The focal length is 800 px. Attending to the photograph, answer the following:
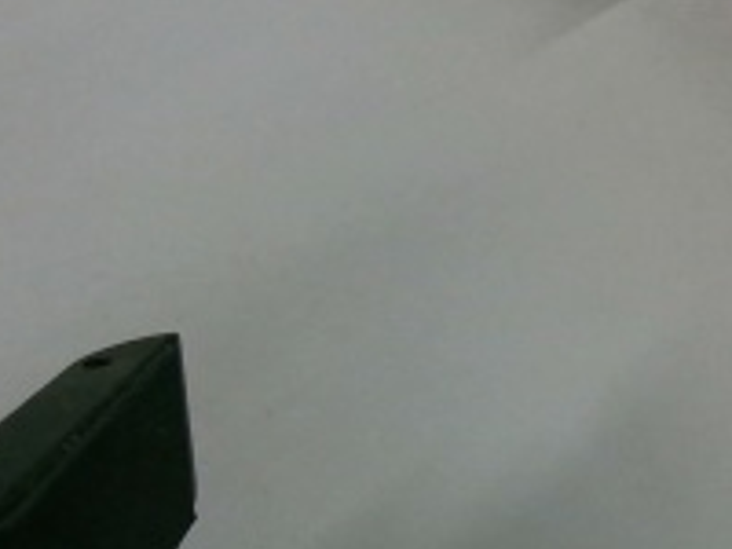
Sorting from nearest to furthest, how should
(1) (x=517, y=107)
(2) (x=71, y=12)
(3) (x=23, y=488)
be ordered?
(3) (x=23, y=488) → (1) (x=517, y=107) → (2) (x=71, y=12)

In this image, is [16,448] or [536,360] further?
[536,360]

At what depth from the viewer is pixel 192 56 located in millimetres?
203

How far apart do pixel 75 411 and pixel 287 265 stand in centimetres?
8.8

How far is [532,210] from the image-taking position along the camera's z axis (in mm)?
168

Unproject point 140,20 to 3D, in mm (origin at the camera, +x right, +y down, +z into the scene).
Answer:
(-56, -64, 212)

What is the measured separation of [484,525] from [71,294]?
0.09m

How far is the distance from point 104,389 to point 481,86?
0.13 metres

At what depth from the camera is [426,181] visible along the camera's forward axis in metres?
0.17

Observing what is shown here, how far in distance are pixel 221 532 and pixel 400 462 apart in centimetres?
3.2

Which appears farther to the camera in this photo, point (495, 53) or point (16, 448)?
point (495, 53)

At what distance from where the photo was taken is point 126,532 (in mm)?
81

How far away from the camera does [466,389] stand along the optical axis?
0.14 m

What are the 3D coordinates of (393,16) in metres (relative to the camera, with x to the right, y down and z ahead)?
(0.008, -0.066, 0.208)

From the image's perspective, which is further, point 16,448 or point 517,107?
point 517,107

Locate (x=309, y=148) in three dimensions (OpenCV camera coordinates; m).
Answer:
(-0.012, -0.028, 0.183)

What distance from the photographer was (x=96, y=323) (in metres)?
0.16

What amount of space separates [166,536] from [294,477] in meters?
0.05

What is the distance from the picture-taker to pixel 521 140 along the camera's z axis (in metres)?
0.18

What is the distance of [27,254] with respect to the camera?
0.17 meters

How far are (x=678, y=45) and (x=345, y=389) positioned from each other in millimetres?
124

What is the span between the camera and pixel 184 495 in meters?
0.10

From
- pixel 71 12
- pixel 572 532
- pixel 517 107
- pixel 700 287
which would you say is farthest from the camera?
pixel 71 12
